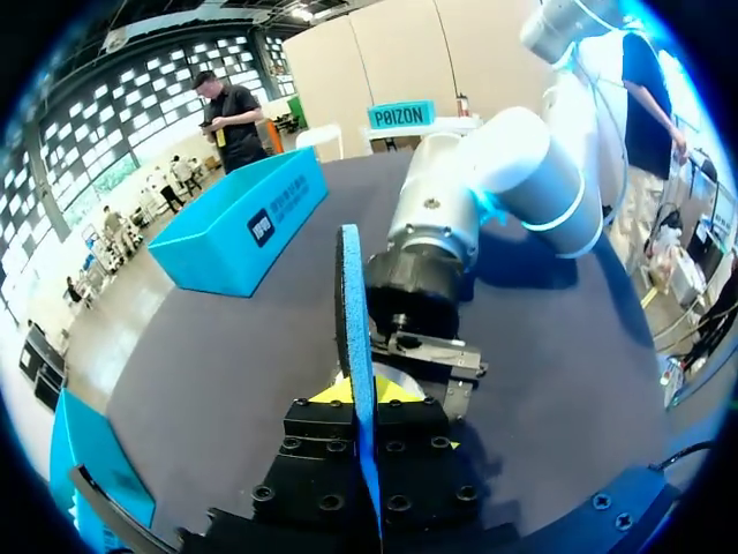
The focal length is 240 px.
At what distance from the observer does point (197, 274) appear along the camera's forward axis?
38.2 cm

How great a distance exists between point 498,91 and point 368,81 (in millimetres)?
1067

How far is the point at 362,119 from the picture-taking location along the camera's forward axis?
6.042 feet

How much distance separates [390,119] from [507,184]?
1.49 meters

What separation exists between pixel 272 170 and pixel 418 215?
21.37 inches

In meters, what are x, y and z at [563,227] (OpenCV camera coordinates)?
(0.198, -0.055, 0.183)

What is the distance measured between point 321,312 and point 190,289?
1.203 ft

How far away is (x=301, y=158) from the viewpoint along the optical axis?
19.20 inches

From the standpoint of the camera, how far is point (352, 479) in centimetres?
5.3

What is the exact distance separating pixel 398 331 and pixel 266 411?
0.18 m

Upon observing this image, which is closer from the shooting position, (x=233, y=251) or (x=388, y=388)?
(x=388, y=388)

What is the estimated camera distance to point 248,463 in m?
0.19

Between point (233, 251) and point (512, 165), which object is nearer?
point (512, 165)

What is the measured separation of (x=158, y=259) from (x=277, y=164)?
1.277 ft

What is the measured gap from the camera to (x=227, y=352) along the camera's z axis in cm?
31.0

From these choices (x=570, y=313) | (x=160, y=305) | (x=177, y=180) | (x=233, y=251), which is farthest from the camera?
(x=177, y=180)

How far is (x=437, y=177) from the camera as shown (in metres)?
0.23

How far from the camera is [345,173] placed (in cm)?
70.3

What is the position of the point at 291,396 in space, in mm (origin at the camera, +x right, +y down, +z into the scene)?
(-86, 129, 246)

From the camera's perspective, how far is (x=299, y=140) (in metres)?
1.79

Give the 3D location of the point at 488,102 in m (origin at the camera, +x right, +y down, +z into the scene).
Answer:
(0.890, -1.325, 1.258)

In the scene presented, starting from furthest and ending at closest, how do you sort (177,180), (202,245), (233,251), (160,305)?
(177,180) → (160,305) → (233,251) → (202,245)

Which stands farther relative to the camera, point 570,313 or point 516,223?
point 516,223
